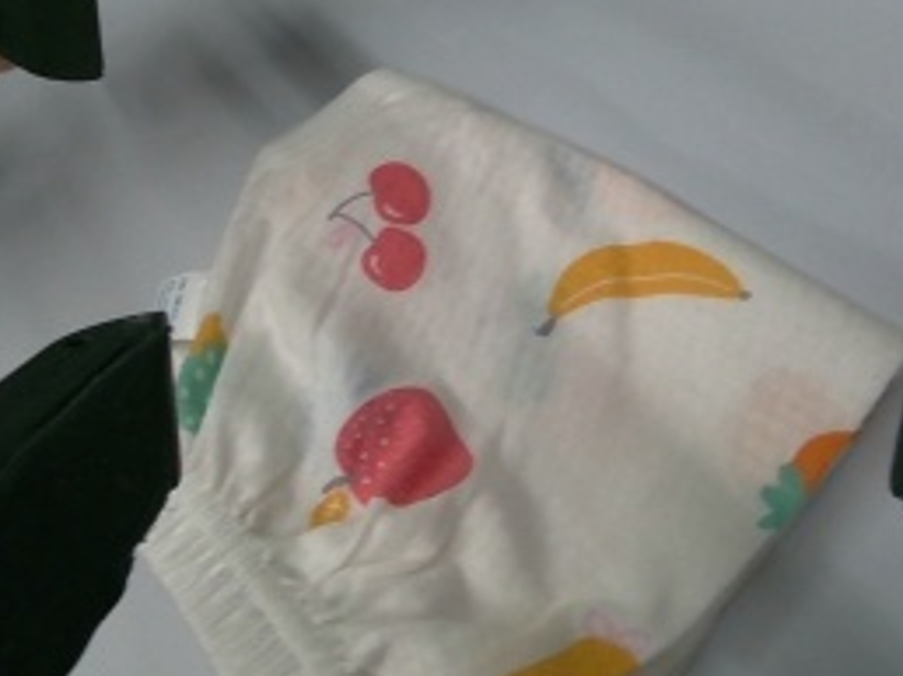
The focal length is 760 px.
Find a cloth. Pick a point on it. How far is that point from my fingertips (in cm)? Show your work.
Where the fingertips would meet: pixel (517, 342), depth ≈ 11.2 cm
Cloth: pixel (505, 390), depth ≈ 17.7 cm
Forward = object depth − fingertip depth = 17.7 − 11.2 = 6.5 cm
Right of the fingertips ≈ 0.3 cm
Down from the fingertips ≈ 1.6 cm
Distance = √(forward² + right² + down²) = √(6.5² + 0.3² + 1.6²) = 6.7 cm
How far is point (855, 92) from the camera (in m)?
0.18
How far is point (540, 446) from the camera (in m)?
0.17
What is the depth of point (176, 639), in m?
0.19
